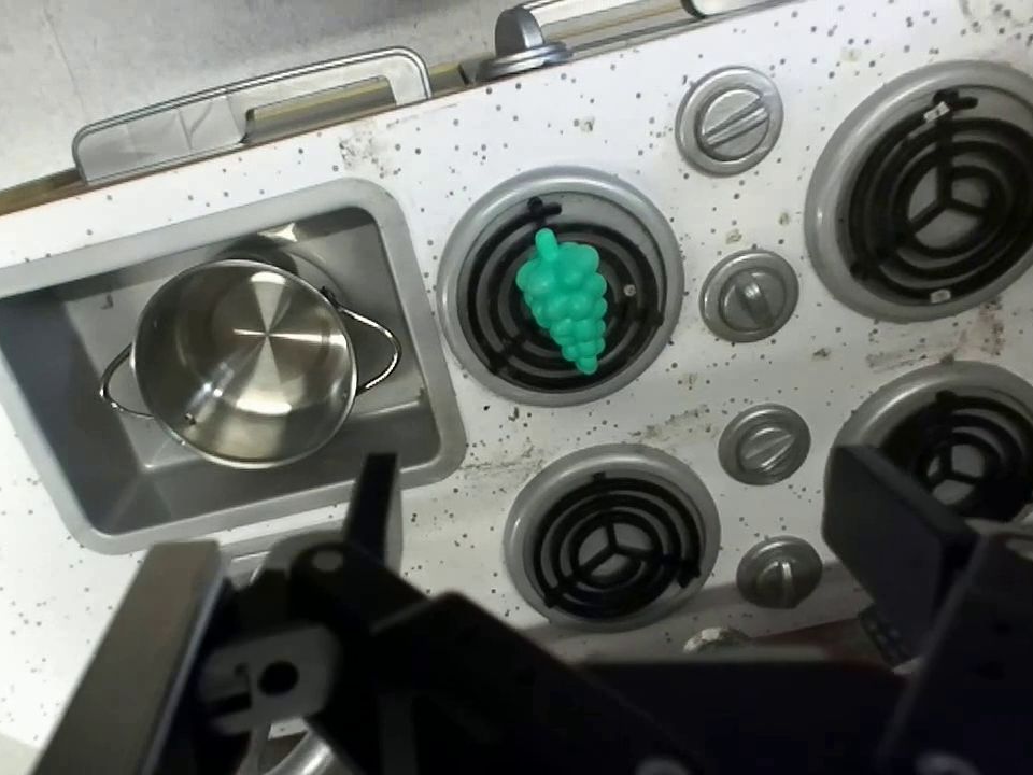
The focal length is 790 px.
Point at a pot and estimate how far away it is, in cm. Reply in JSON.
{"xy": [249, 365], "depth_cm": 48.9}
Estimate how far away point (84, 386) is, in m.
0.501
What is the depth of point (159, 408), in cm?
46.2
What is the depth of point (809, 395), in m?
0.470
